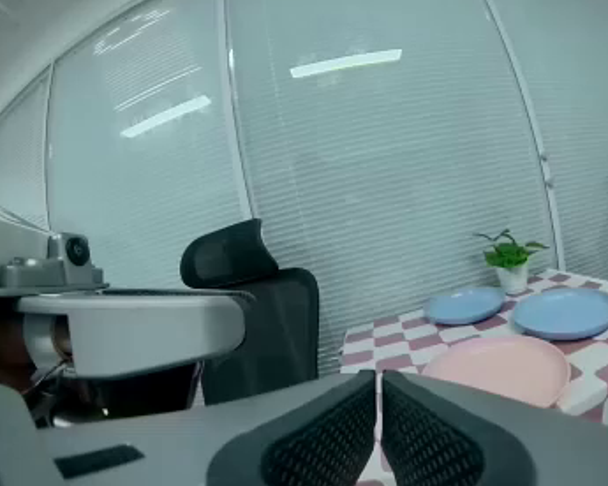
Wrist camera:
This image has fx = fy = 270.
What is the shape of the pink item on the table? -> Round
When you look at this picture and think about how far things are from the camera, which would you say is nearer, the pink plate at (x=499, y=367) or pixel (x=362, y=430)? -> pixel (x=362, y=430)
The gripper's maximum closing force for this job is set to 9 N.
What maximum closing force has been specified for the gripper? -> The maximum closing force specified for the gripper is 9 N.
How much more distant from the viewpoint is pixel (x=388, y=324) than pixel (x=279, y=397)? Roughly is fine. Spell it out. -> seventy-one centimetres
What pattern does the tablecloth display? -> A checkered pattern
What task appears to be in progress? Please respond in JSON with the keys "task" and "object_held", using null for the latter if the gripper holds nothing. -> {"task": "handling or arranging tableware on a table", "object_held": null}
Depth to pixel (x=274, y=134), please. Roughly is fine. Spell it out. -> ninety-three centimetres
